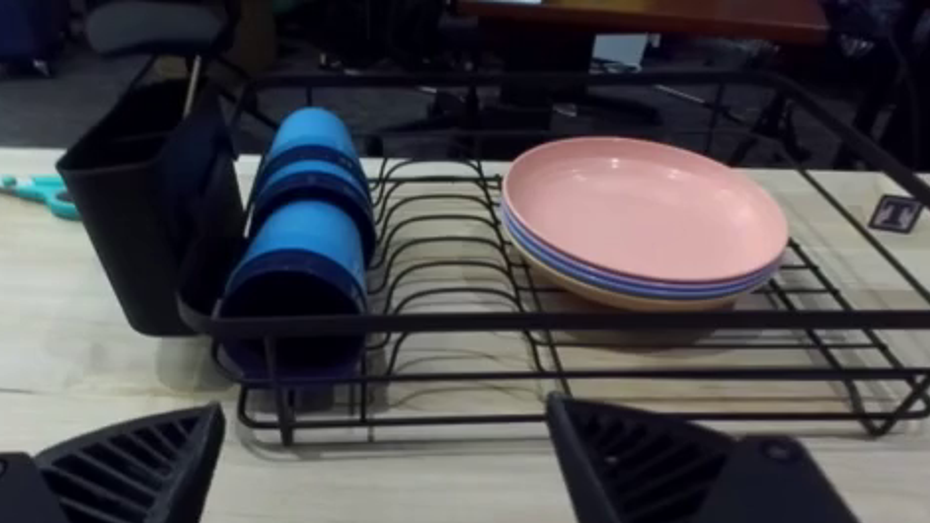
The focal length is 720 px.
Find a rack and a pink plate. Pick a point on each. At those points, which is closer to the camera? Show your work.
Rack: at (834, 346), depth ≈ 42.8 cm
Pink plate: at (640, 208), depth ≈ 50.0 cm
Compare the depths: 42.8 < 50.0
Closer to the camera: rack
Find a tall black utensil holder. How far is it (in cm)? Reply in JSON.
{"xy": [145, 168], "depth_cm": 32.6}
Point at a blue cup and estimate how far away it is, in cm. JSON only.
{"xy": [295, 277], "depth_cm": 36.7}
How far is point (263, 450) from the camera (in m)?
0.380
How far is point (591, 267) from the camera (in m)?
0.404
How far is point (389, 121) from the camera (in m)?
2.871
